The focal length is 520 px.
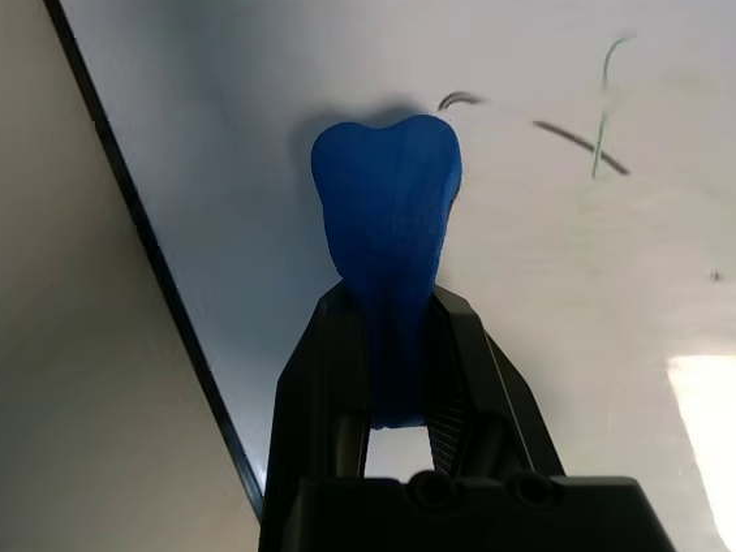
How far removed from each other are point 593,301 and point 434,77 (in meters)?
0.081

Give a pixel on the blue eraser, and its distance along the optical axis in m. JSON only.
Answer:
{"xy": [387, 215], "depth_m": 0.122}

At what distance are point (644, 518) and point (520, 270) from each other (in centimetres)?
9.3

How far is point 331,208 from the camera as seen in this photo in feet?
0.395

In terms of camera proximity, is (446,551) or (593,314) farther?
(593,314)

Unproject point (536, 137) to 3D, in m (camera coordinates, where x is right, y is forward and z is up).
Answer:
(0.046, 0.138, 0.038)

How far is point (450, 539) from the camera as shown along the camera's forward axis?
60 millimetres

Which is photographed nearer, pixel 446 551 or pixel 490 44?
pixel 446 551

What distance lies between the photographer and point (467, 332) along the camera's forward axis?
0.109 meters

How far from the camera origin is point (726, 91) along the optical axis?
13.0cm

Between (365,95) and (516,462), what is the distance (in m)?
0.100

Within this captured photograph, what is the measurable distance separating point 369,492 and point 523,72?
11.3 cm

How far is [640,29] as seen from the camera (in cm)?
12.7

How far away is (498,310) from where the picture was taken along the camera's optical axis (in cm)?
15.6

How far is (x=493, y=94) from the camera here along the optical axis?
0.443ft

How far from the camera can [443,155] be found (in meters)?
0.125

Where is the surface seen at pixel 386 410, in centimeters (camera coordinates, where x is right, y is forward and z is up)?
(0.5, 12.5, -3.3)
